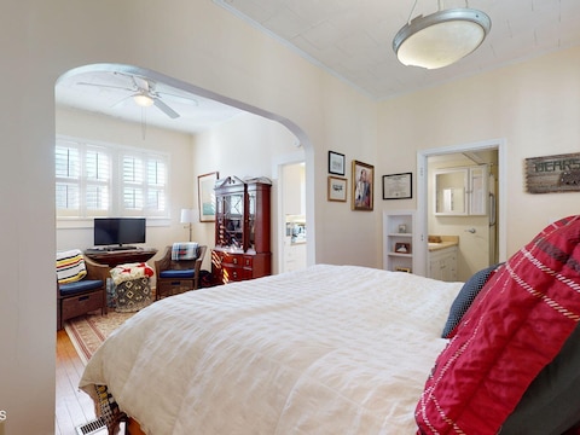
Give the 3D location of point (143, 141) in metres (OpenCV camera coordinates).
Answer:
(-2.59, -1.34, 5.29)

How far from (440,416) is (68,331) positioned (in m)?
4.01

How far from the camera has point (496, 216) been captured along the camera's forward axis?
4755 mm

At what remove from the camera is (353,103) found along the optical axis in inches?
145

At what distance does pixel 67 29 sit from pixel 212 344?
1.78 metres

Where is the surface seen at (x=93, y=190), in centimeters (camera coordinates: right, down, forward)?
(-311, -43, 477)

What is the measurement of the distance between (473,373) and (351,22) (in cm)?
279

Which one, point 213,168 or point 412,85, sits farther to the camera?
point 213,168

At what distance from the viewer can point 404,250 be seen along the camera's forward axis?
389 centimetres

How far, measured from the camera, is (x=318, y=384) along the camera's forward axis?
0.78 m

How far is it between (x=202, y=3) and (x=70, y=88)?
2726 millimetres

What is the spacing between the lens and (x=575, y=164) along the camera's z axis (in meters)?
2.68

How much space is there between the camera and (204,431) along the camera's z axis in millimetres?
931

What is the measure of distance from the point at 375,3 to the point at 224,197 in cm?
324

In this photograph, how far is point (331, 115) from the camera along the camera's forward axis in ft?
11.1

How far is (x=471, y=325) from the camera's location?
65 cm

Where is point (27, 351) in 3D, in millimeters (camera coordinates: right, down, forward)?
(-1257, 641, 1451)

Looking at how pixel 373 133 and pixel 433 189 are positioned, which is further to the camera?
pixel 433 189

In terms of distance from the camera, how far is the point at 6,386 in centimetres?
140

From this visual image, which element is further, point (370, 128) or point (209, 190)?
point (209, 190)

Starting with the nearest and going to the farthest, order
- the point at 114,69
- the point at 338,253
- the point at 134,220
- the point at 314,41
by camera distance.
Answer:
the point at 114,69 → the point at 314,41 → the point at 338,253 → the point at 134,220

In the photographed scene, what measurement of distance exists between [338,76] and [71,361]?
393cm

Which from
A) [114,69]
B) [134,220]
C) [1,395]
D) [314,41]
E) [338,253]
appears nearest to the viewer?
[1,395]
